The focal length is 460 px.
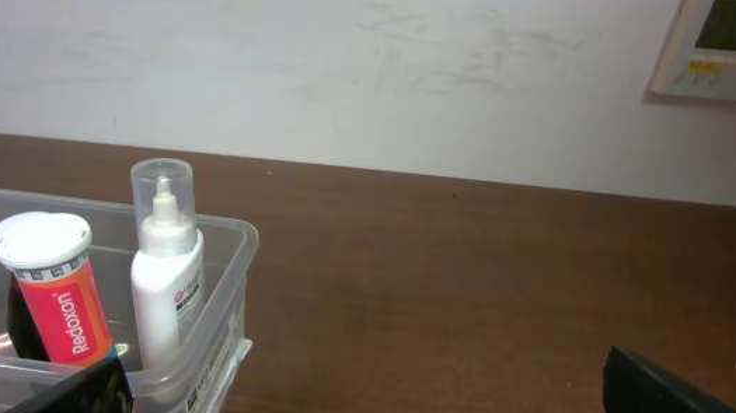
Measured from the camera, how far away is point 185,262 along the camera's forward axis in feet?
0.79

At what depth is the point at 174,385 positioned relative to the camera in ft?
0.59

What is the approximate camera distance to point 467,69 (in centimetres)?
55.4

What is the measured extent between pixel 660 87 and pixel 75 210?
616 millimetres

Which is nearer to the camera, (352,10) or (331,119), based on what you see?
(352,10)

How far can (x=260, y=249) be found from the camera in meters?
0.43

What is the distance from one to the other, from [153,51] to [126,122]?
108mm

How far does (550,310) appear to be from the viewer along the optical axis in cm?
39.9

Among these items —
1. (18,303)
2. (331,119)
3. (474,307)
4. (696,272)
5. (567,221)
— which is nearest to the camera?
(18,303)

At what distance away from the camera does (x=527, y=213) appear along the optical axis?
55.8 cm

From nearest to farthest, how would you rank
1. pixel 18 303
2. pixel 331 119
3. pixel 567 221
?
pixel 18 303, pixel 567 221, pixel 331 119

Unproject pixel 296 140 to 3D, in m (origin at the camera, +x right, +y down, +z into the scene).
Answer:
(-0.096, -0.087, 0.603)

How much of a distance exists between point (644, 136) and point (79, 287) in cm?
63.0

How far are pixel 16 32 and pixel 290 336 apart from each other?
53.4 cm

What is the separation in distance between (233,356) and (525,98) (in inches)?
18.13

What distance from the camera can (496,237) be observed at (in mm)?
499

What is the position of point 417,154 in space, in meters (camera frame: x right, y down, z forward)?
(0.064, -0.068, 0.608)

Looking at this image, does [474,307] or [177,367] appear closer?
[177,367]

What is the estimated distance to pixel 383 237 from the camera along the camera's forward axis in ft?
1.55

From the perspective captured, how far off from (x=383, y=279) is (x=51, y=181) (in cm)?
40.0

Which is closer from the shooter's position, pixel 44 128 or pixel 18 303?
pixel 18 303

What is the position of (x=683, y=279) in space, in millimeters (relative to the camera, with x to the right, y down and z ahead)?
(316, 74, 467)

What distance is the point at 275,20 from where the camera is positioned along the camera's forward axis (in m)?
0.53
